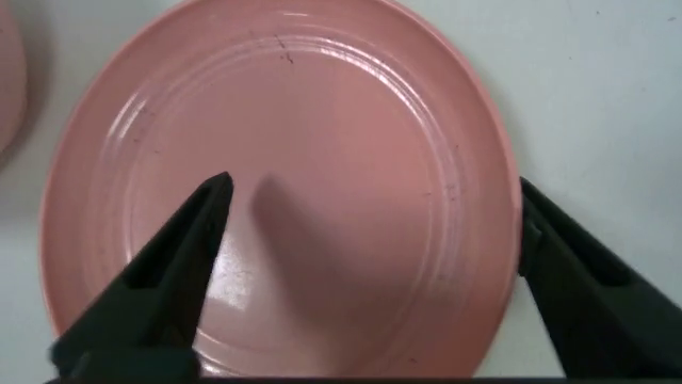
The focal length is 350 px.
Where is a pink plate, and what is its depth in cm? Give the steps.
Pixel: (313, 96)
Opposite edges: (48, 185), (519, 189)
Size in the image = √((519 − 48)² + (189 − 185)²) = 471 px
True size ≈ 16.8 cm
Distance = focal length × true size ÷ size in the image = 350 × 16.8 ÷ 471 = 12.5 cm
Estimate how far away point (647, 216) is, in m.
0.11
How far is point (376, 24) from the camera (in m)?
0.12
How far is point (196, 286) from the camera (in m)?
0.09
